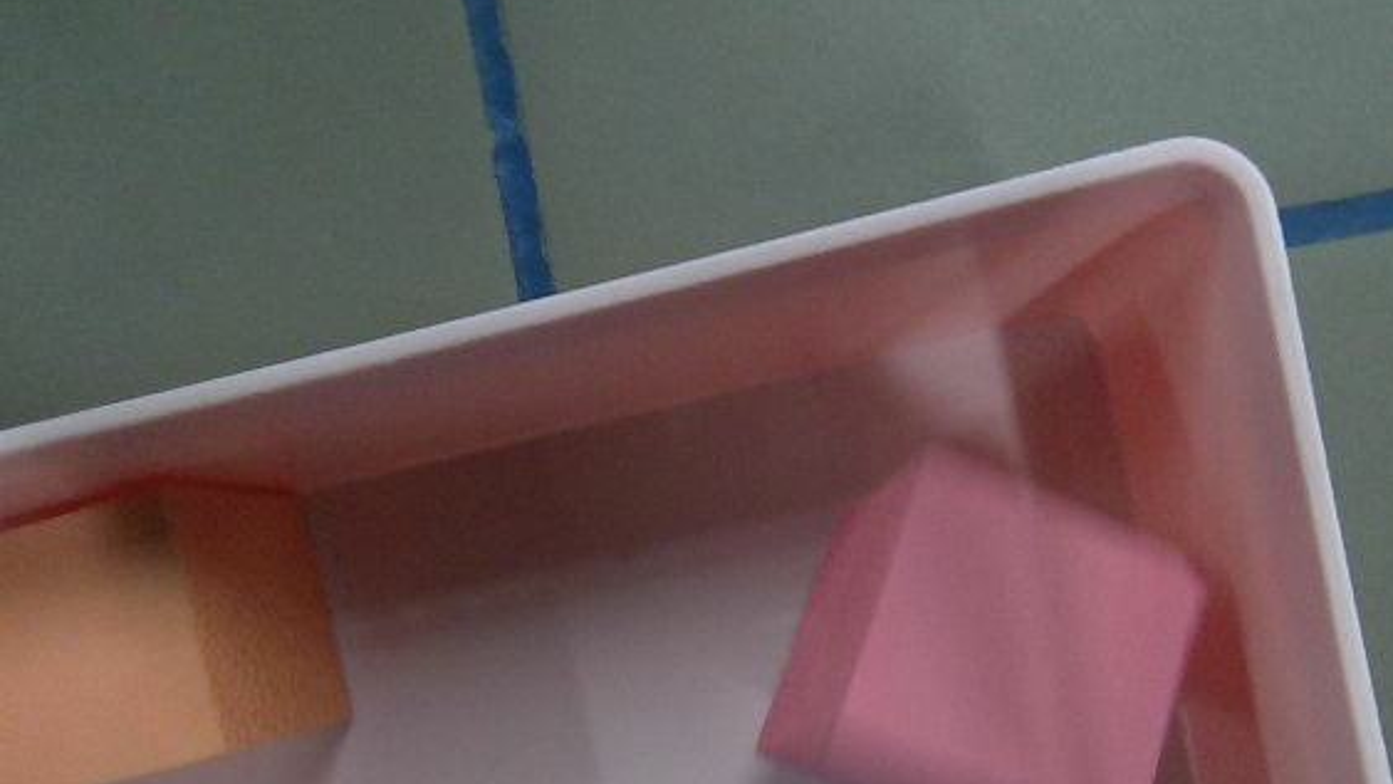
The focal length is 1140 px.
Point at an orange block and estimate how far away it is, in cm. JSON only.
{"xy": [167, 639], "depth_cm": 24.9}
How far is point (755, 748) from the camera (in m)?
0.30
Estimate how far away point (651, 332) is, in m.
0.22
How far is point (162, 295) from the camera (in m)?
0.31
